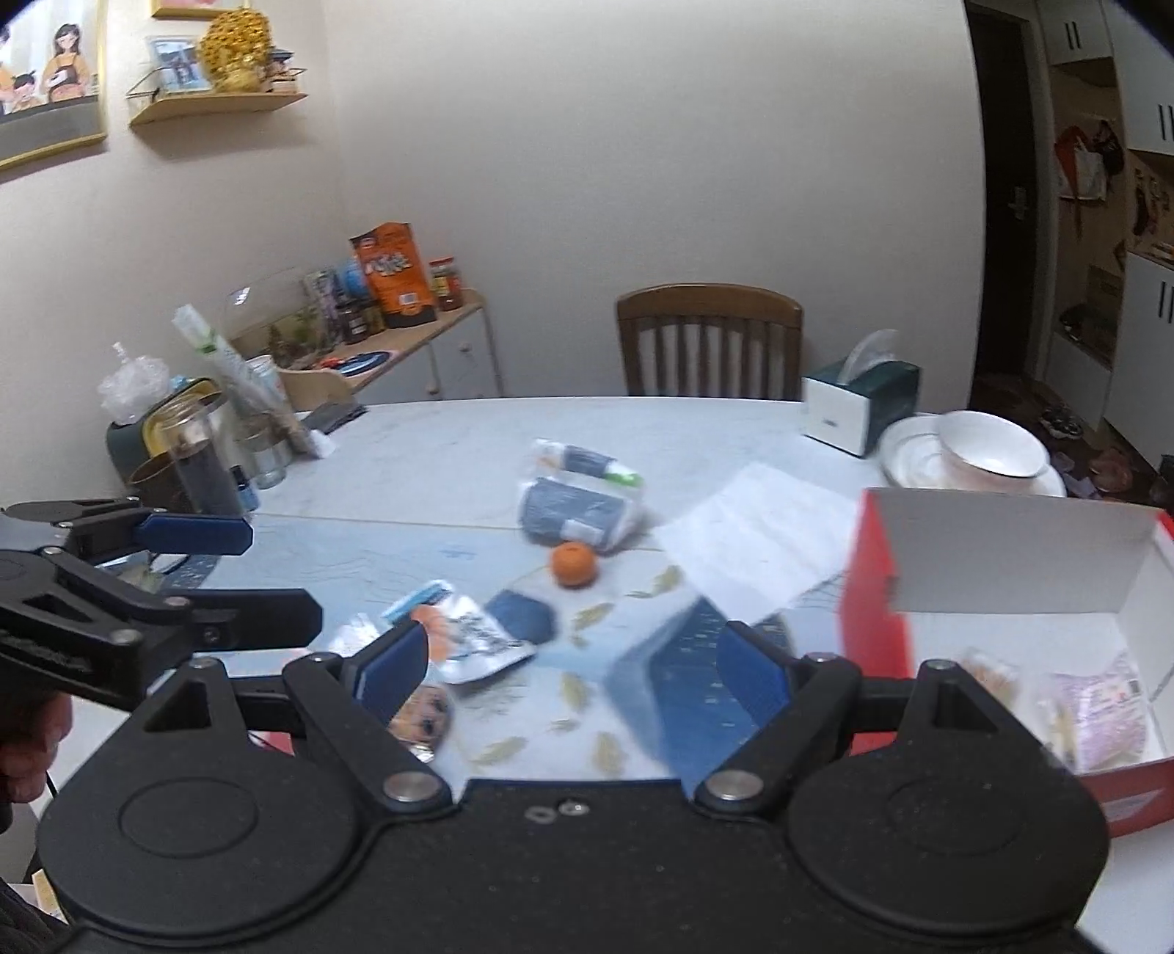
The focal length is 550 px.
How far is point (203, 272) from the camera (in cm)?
84.6
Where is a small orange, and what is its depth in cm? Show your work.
Position in the image: (572, 561)
Edge pixels: (550, 564), (596, 564)
Apparent span = 596 - 550 = 46 px
Actual span ≈ 3.7 cm
Distance = focal length * actual span / apparent span = 550 * 3.7 / 46 = 44.2 cm
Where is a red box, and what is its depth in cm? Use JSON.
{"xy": [939, 591], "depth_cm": 33.6}
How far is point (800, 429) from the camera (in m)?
0.614
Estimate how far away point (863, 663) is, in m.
0.277
